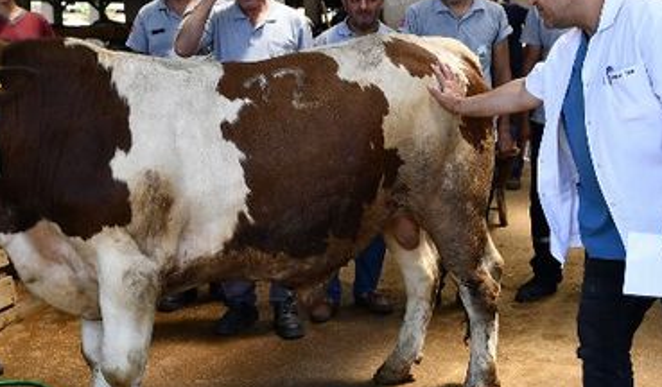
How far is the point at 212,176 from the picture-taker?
11.8ft

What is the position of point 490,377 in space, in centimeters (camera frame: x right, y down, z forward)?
(67, 78, 431)

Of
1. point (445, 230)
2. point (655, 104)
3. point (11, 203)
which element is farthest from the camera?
point (445, 230)

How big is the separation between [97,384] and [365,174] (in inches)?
53.3

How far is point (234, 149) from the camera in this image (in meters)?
3.66

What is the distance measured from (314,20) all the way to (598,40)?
1550 centimetres

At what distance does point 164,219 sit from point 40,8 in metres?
27.8

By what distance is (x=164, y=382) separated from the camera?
4701mm

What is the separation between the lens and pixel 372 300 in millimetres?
5805

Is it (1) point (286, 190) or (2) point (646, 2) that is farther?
(1) point (286, 190)

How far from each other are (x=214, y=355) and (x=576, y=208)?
2391mm

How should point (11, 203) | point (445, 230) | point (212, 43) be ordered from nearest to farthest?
point (11, 203) < point (445, 230) < point (212, 43)

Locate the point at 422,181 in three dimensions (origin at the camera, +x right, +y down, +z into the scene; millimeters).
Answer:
(374, -48, 4157)

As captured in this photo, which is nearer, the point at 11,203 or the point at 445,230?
the point at 11,203

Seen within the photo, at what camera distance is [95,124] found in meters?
3.45

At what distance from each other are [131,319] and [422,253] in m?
1.74

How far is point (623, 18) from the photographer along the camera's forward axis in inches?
116

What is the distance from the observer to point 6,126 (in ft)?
11.1

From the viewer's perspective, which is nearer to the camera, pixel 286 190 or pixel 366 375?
pixel 286 190

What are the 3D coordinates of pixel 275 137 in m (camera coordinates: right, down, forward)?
(-0.21, -0.21, 3.73)

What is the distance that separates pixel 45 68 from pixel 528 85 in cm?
168

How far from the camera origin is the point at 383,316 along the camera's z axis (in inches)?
227

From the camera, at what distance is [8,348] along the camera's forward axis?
17.2 feet
